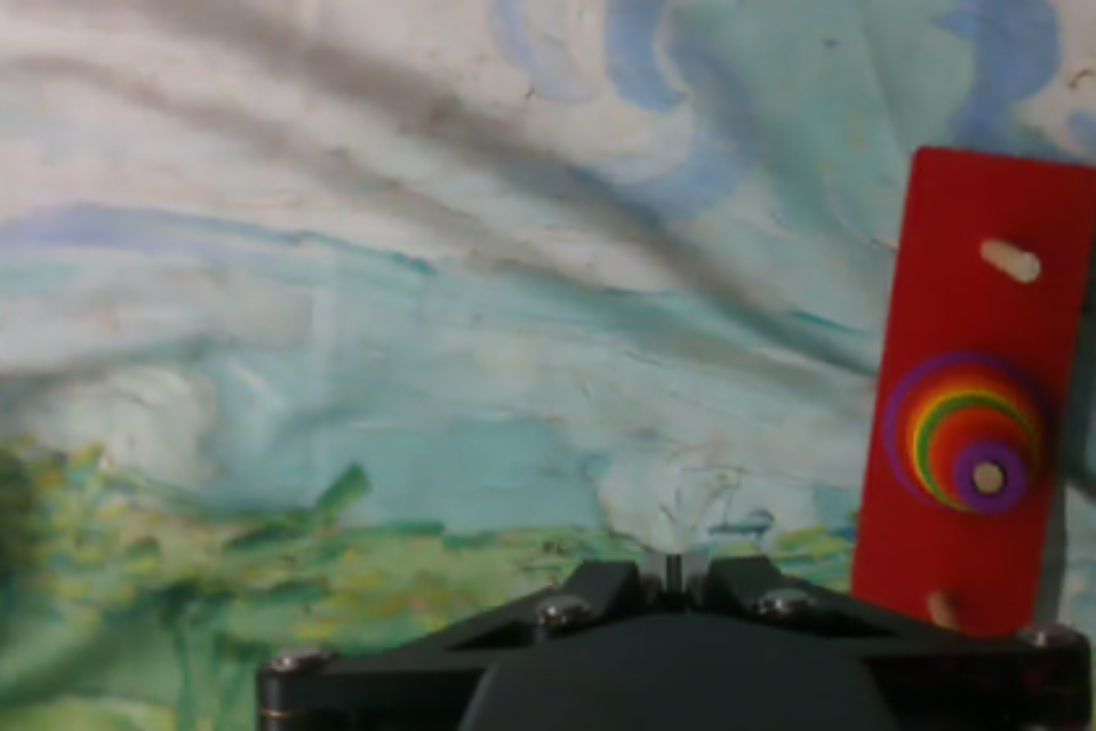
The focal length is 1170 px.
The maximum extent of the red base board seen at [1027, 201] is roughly 140 millimetres.
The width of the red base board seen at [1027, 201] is 57 millimetres.
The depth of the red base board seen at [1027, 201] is 367 millimetres.
